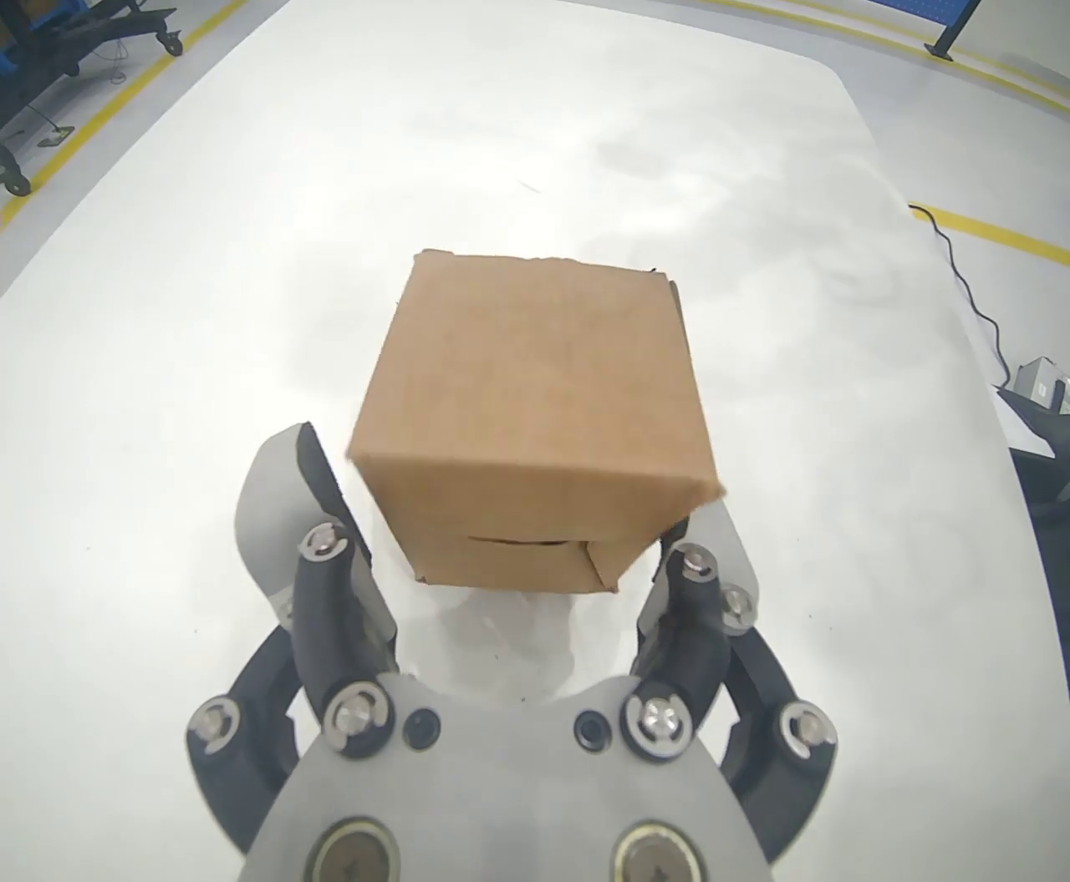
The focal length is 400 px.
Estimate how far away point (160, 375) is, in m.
0.190
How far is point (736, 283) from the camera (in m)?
0.240
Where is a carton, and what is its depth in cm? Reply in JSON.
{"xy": [535, 391], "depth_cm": 8.6}
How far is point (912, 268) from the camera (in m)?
0.260
